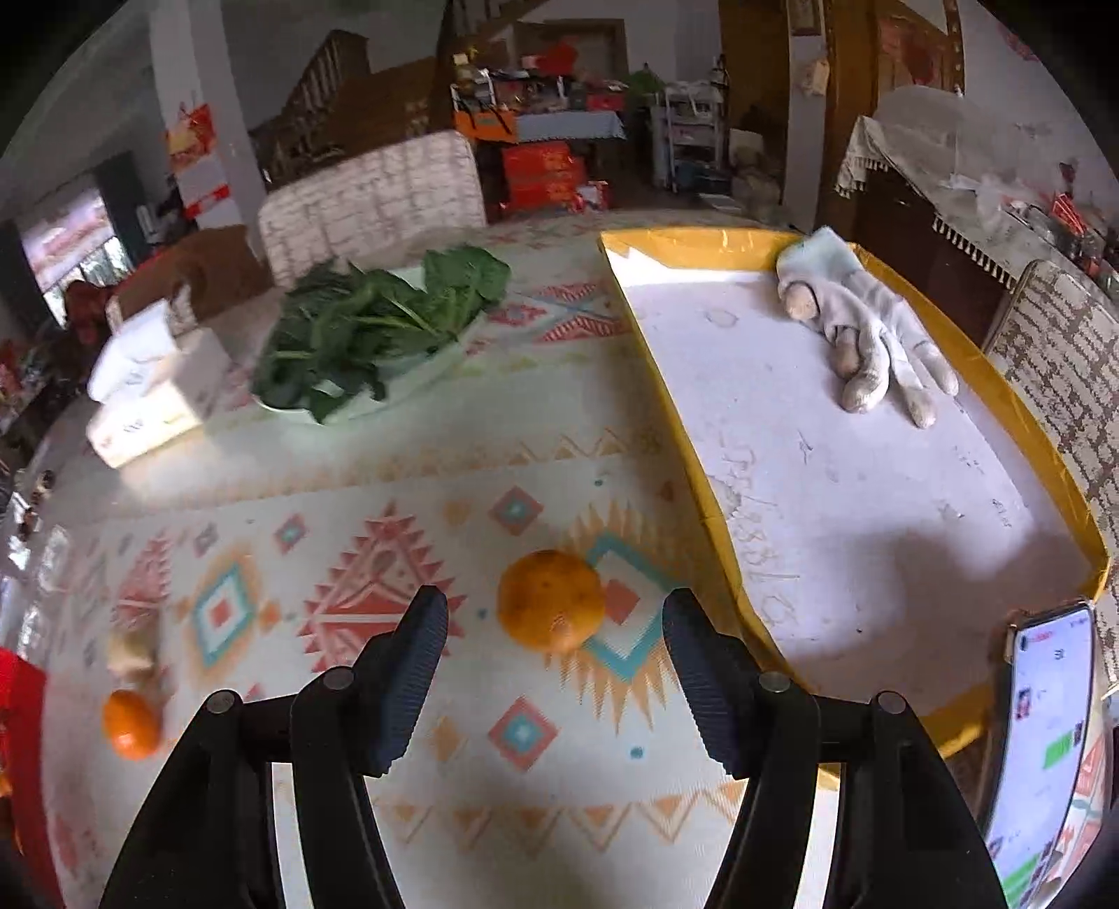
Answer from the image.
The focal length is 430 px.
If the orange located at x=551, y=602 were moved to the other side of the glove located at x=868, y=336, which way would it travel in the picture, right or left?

right

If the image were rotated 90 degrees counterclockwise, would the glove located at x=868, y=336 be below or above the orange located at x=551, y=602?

above

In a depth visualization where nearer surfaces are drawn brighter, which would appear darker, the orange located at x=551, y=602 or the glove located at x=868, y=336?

the glove

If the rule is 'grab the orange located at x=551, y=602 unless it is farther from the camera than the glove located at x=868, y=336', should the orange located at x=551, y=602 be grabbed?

yes

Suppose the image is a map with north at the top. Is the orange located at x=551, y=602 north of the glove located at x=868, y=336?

no

